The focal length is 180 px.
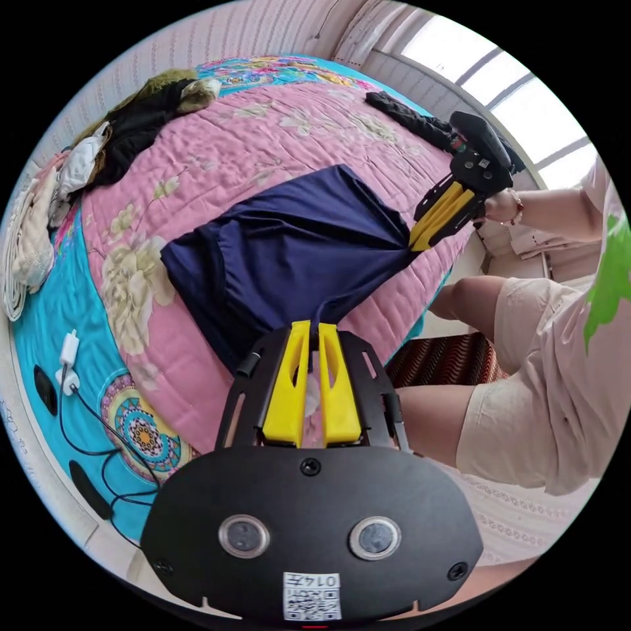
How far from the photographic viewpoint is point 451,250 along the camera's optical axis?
368mm

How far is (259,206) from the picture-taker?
0.752 ft

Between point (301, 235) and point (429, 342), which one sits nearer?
point (301, 235)

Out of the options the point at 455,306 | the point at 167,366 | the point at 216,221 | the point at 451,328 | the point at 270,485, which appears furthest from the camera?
the point at 451,328

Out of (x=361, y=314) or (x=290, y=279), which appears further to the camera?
(x=361, y=314)

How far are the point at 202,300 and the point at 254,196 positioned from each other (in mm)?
173

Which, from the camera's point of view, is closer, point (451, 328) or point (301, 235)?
point (301, 235)

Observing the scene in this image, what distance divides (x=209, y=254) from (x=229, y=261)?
0.098ft

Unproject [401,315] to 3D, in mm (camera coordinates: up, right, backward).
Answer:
(12, 141, -296)

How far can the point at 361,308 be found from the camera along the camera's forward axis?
26.9cm

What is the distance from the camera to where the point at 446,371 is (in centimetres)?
48.9

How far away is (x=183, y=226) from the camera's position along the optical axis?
0.211 m

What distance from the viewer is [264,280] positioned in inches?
8.57

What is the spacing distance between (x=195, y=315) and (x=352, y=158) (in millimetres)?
445

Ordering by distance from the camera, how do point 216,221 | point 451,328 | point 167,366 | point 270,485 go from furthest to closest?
point 451,328 > point 216,221 > point 167,366 > point 270,485

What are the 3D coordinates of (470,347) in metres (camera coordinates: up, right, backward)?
(-0.079, 0.478, -0.464)

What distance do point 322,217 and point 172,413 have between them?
0.339 meters

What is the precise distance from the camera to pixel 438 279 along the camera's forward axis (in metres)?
0.348

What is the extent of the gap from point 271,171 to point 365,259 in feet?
0.761

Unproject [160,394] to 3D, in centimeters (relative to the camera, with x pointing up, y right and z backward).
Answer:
(-9.0, -20.0, -17.0)

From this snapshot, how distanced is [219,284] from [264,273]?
57 millimetres

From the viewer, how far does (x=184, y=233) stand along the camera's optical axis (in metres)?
0.213

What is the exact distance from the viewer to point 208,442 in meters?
0.185
